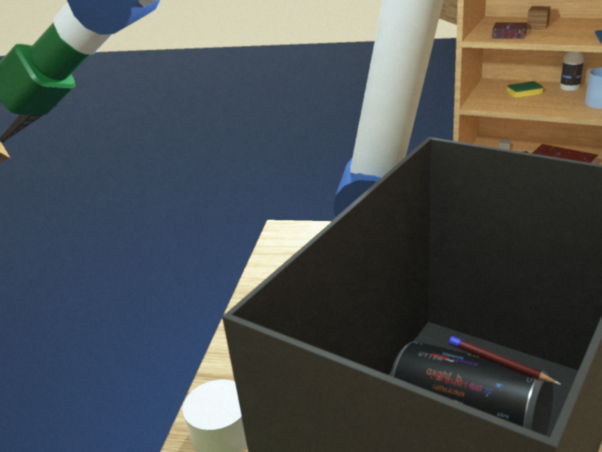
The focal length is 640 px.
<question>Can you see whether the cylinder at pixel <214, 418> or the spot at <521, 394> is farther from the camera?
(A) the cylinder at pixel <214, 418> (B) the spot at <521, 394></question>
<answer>(A)</answer>
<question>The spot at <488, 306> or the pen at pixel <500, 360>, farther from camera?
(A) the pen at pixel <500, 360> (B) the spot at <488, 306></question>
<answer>(B)</answer>
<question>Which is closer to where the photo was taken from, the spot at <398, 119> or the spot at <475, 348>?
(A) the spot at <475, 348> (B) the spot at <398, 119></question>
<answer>(A)</answer>
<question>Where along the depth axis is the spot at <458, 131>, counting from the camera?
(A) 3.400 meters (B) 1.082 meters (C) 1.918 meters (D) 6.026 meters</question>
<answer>(C)</answer>
